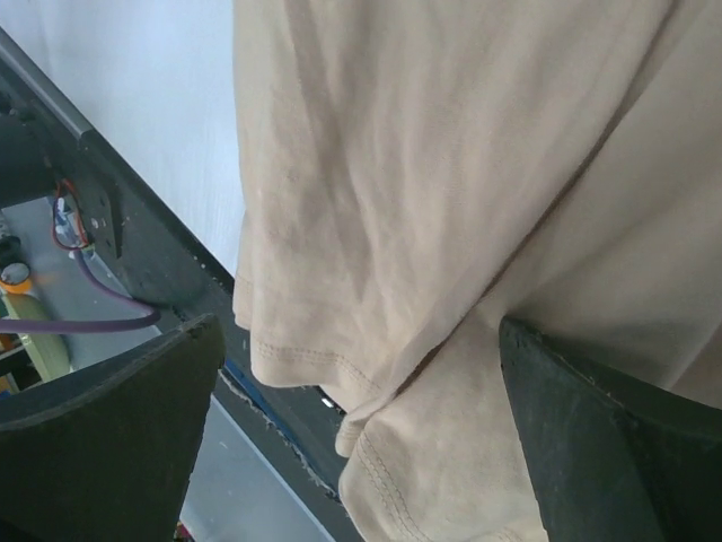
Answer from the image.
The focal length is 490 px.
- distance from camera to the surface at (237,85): 6.3 in.
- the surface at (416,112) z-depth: 5.2 in.
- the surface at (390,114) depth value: 5.4 in.
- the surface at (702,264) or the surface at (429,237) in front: The surface at (702,264).
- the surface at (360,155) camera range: 5.9 in.
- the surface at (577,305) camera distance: 4.7 in.
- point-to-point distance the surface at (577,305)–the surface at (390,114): 2.9 in.
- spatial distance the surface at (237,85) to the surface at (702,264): 5.6 in.
